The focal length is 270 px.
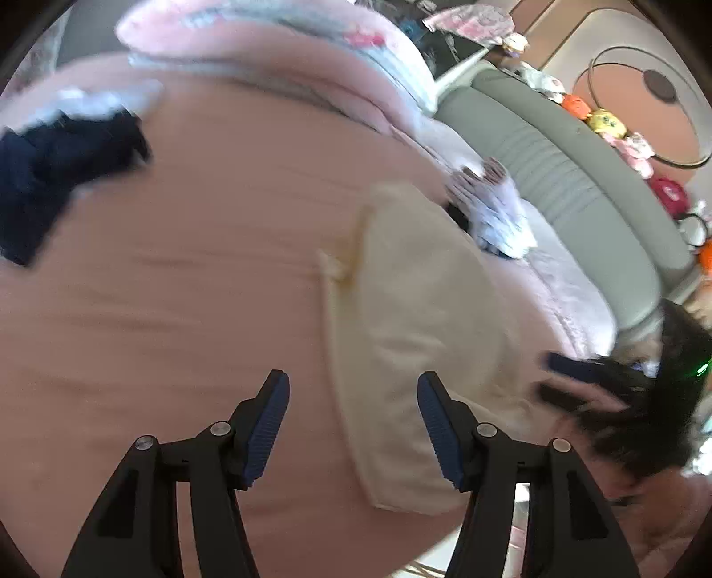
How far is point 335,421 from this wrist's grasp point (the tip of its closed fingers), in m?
0.055

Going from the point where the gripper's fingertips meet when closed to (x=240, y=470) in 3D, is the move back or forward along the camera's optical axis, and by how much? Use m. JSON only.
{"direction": "back", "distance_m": 0.070}

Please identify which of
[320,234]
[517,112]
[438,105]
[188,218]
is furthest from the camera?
[438,105]

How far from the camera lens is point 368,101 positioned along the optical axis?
1.903 feet

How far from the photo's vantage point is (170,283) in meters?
0.163

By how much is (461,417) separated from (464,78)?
5.584 feet

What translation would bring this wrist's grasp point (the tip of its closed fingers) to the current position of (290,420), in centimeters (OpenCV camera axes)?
(-3.8, 3.7, 2.2)

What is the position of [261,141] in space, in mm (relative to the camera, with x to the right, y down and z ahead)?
(-138, -241, 342)

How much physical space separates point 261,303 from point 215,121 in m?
0.362

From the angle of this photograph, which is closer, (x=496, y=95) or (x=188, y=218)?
(x=188, y=218)

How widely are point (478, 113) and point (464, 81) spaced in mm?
281

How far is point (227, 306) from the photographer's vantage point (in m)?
0.176

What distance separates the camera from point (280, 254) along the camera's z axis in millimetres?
227

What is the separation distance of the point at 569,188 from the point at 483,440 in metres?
1.139

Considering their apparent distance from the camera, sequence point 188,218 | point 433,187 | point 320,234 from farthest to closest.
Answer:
point 433,187 > point 320,234 > point 188,218

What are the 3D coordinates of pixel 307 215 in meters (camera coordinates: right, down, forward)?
(-0.049, -0.093, 0.278)

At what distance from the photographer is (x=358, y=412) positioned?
0.171 meters

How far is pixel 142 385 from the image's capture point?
4.66 inches

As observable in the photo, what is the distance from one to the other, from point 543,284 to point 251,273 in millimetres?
626

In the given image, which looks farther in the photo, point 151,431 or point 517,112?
point 517,112

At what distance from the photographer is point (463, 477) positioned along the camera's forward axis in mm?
62

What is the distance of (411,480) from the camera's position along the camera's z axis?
148 millimetres

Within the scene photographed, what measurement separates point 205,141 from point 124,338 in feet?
0.965

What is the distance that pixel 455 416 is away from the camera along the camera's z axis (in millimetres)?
83

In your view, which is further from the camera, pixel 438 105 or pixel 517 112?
pixel 438 105

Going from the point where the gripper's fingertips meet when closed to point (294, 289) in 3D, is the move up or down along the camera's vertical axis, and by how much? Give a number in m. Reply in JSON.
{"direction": "up", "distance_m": 0.045}

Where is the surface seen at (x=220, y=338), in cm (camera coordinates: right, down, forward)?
(-8.6, 2.3, 16.1)
